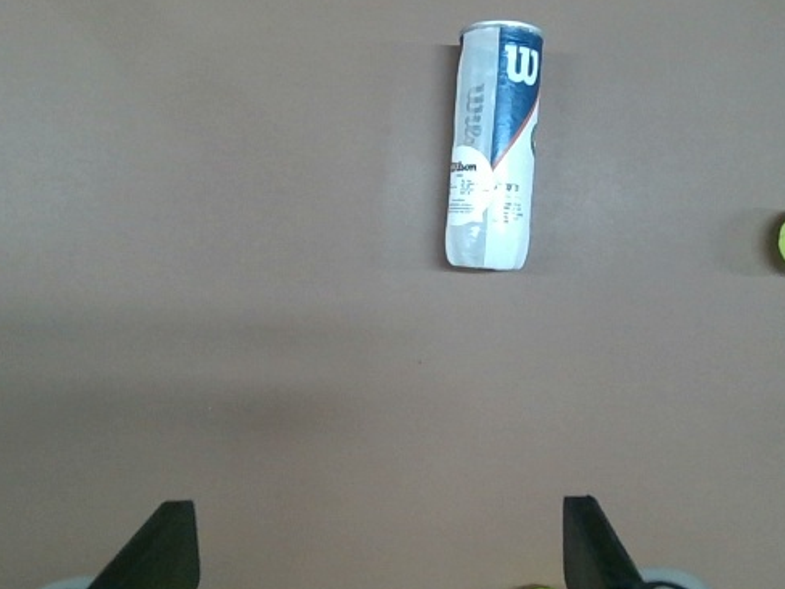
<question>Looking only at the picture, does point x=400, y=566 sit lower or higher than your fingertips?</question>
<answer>lower</answer>
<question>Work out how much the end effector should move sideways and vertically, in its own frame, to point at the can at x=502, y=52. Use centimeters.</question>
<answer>8.3 to the right / 20.9 up</answer>
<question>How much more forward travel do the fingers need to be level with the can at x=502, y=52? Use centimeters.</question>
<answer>38.7</answer>
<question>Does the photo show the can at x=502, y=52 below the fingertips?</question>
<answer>no</answer>
